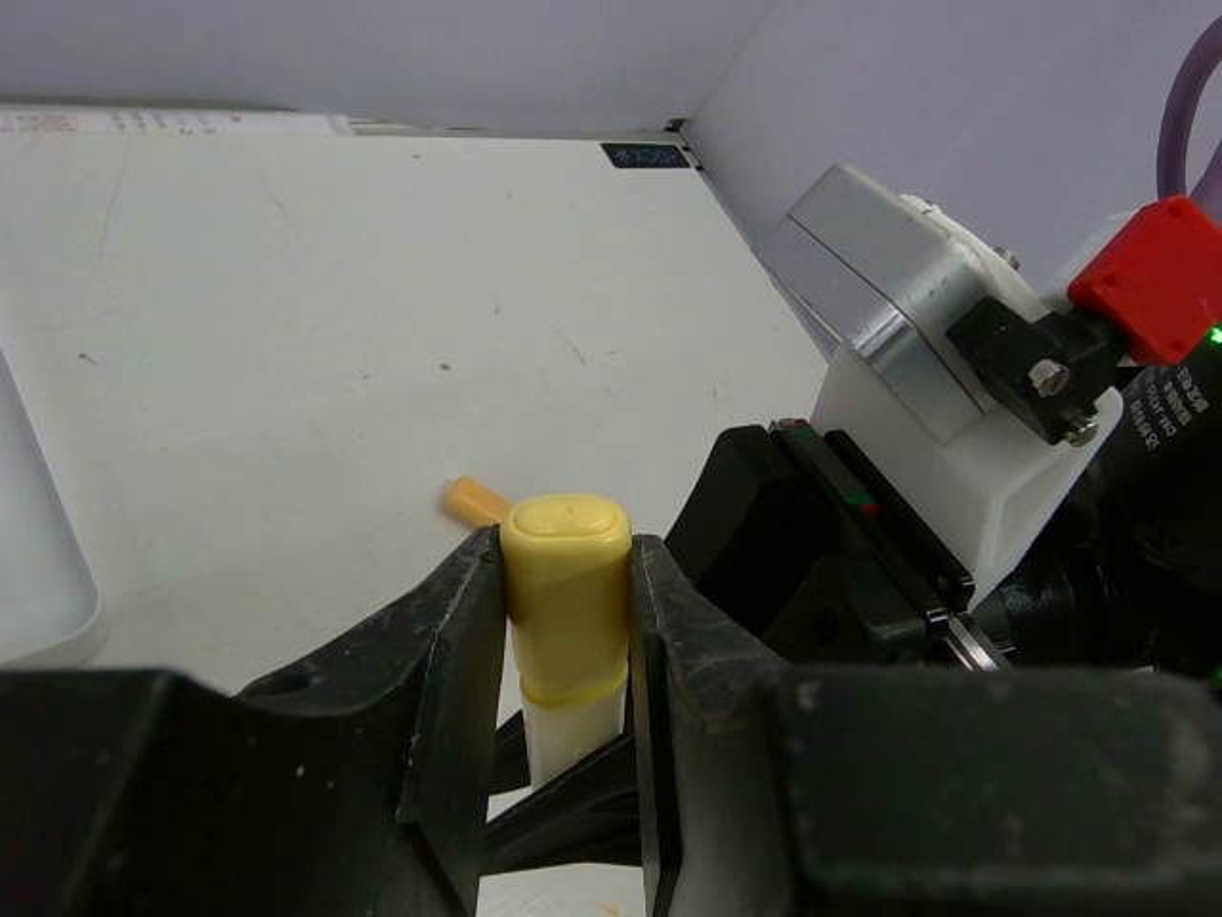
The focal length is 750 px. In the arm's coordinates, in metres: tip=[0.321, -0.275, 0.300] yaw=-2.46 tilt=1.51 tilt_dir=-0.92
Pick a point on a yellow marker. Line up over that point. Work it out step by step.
Yellow marker: pixel (568, 574)
Where the gripper would land: (569, 549)
Gap right in the picture ~ -0.006 m
Gap up in the picture ~ -0.013 m
Picture right, in the arm's axes = (cos(yaw), sin(yaw)) = (cos(-2.46), sin(-2.46)) = (-0.777, -0.630)
Picture up, in the arm's axes = (-sin(yaw), cos(yaw)) = (0.630, -0.777)
Move = gap right * picture right + gap up * picture up = -0.006 * (-0.777, -0.630) + (-0.013) * (0.630, -0.777) = (-0.004, 0.014) m
Goal = tip + move = (0.321, -0.275) + (-0.004, 0.014) = (0.317, -0.261) m
Length of the move = sqrt((-0.004)**2 + 0.014**2) = 0.015 m
Lined up to begin with (within 0.02 m)? 0.015 < 0.02, so yes
